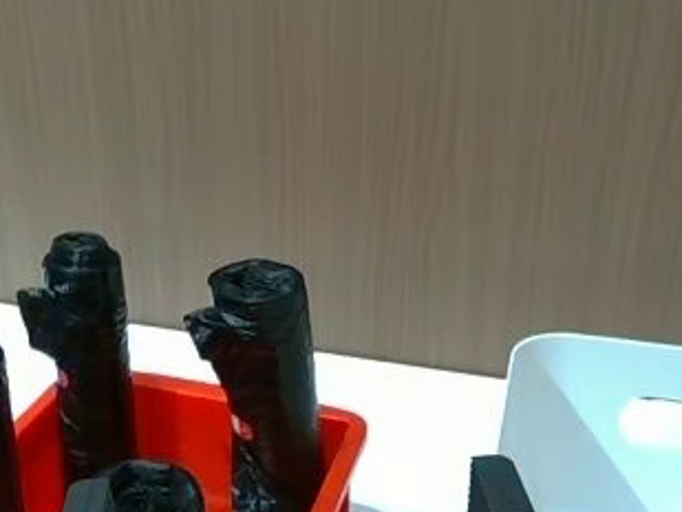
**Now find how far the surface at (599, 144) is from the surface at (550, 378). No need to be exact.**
Somewhere around 18 centimeters.

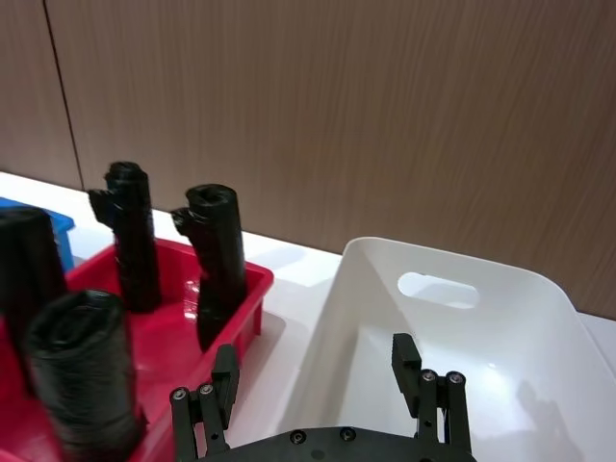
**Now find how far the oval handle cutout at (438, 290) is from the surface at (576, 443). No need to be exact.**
Somewhere around 15 centimeters.

